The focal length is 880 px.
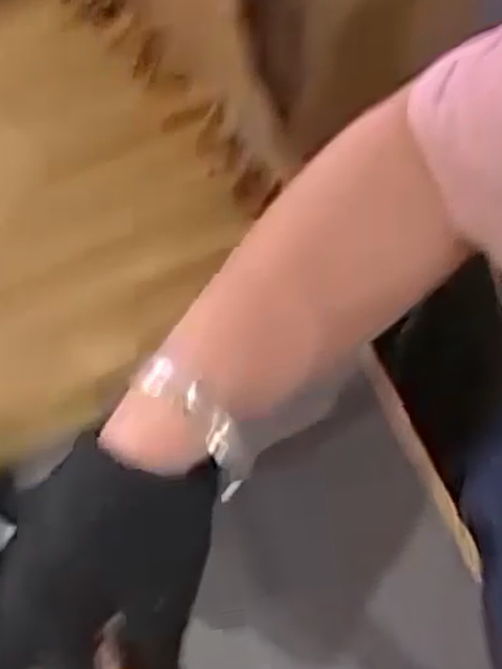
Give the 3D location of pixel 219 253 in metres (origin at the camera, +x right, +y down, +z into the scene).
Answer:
(-0.020, -0.048, 0.525)

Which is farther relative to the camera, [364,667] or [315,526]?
[315,526]

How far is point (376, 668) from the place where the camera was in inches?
18.00

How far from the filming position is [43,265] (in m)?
0.507

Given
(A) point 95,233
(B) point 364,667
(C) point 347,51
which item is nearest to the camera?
(B) point 364,667

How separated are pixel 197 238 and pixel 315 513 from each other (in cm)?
18.5

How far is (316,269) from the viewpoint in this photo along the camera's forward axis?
397 mm

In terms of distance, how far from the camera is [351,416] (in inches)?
21.41

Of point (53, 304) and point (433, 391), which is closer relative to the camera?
point (53, 304)

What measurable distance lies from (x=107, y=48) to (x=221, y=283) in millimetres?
307

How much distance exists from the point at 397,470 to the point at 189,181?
0.223 metres

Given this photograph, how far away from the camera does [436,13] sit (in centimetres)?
77.0

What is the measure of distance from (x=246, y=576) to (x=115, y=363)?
0.510ft

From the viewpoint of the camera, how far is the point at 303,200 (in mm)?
392

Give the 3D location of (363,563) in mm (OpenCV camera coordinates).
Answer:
(69, 143, 552)

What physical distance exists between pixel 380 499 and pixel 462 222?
228 millimetres

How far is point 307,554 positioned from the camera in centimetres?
54.7

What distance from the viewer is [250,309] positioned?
0.398 metres

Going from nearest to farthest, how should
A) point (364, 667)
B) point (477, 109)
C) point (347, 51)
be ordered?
point (477, 109)
point (364, 667)
point (347, 51)

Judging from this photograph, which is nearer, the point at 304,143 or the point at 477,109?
the point at 477,109

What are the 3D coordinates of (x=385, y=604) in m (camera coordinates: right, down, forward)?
(0.073, 0.148, 0.485)

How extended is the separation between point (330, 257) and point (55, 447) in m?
0.204

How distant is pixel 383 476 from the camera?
55.4cm
